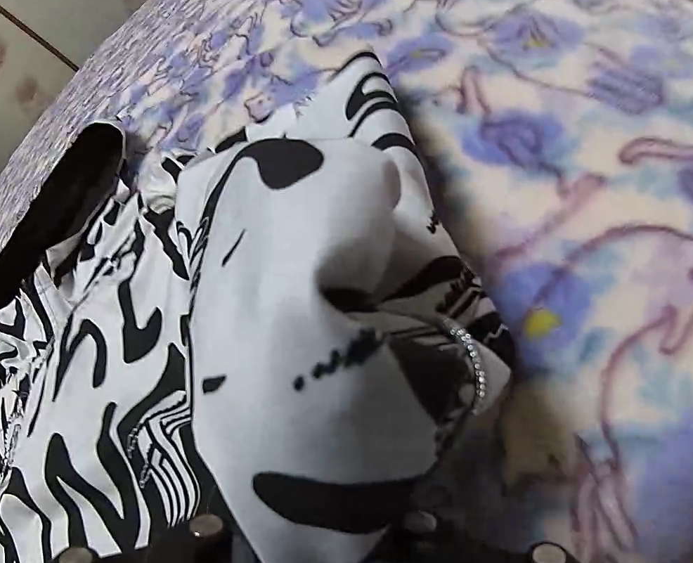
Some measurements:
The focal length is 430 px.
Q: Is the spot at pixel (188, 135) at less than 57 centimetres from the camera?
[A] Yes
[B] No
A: A
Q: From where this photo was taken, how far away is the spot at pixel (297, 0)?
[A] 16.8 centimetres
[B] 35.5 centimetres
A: B
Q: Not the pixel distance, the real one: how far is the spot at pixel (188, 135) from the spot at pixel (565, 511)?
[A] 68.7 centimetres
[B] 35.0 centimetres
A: B
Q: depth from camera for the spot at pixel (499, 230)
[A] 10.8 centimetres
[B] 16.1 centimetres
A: B
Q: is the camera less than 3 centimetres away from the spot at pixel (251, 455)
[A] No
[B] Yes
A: A
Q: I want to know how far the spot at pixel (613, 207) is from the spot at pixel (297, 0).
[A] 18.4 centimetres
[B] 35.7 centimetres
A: B
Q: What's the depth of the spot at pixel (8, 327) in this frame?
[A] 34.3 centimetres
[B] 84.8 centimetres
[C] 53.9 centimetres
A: A
